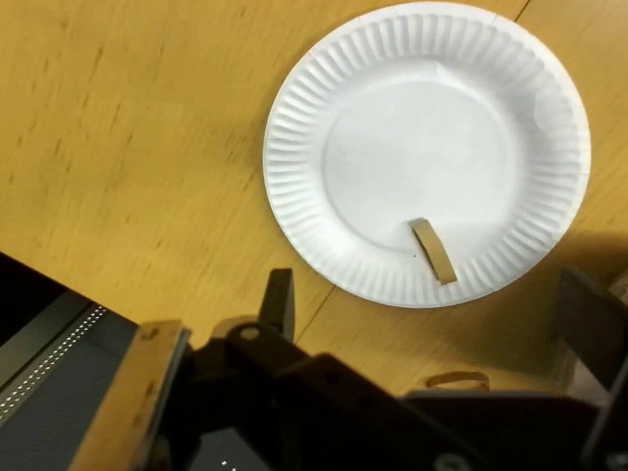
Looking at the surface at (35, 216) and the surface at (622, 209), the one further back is the surface at (35, 216).
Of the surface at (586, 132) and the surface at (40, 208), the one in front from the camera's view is the surface at (586, 132).
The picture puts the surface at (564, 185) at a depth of 32.1cm.
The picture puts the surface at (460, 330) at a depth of 40.9cm.
